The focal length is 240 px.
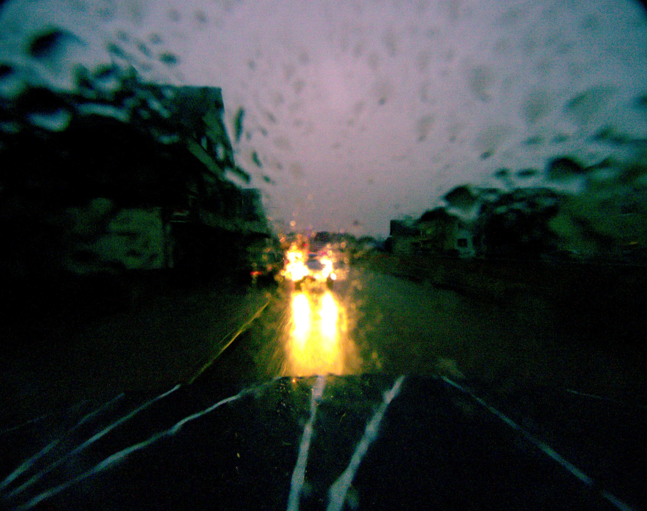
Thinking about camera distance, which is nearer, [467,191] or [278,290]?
[278,290]

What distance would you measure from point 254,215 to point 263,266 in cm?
1941

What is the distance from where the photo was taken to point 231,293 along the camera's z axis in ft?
32.3

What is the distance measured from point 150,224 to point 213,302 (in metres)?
4.91

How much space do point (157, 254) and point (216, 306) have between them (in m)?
4.62

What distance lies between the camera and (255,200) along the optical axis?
30664 mm

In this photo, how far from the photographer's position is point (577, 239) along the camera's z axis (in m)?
21.9

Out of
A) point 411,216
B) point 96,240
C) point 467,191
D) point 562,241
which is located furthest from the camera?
point 411,216

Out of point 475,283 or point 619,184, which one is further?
point 619,184

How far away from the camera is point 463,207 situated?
126ft

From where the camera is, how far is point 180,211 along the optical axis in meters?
9.97

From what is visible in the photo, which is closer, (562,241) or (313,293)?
(313,293)

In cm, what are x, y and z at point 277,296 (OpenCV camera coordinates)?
(-180, 164, 945)

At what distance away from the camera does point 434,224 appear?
47.9 m

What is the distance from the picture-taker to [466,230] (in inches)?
1486

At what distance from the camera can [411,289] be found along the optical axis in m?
9.78

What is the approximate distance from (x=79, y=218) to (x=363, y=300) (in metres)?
11.8

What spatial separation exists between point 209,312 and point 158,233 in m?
5.42

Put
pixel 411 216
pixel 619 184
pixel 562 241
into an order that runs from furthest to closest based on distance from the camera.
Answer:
pixel 411 216, pixel 562 241, pixel 619 184

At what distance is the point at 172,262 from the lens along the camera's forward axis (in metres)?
10.1

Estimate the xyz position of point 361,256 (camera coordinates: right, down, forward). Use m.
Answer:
(4.19, 0.19, 26.54)

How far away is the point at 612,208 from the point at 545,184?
11.9 meters

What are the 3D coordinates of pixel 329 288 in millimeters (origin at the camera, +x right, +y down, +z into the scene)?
(275, 1509, 10782)
